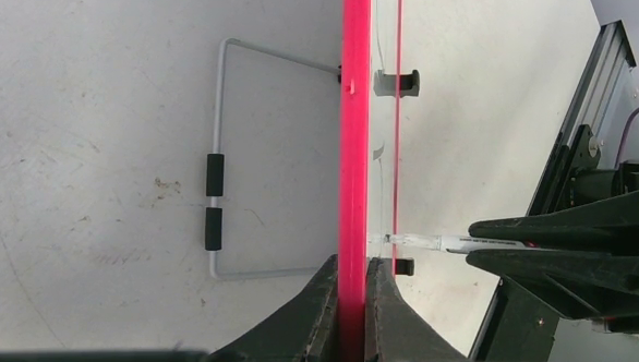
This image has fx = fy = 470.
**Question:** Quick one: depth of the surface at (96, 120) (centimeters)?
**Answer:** 27.0 cm

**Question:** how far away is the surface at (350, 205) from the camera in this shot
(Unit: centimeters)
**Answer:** 10.5 cm

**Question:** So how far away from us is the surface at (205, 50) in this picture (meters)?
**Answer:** 0.308 m

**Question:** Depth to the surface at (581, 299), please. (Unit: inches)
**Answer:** 9.3 in

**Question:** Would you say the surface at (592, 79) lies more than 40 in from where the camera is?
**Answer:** No

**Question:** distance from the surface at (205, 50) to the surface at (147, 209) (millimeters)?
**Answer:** 104 mm

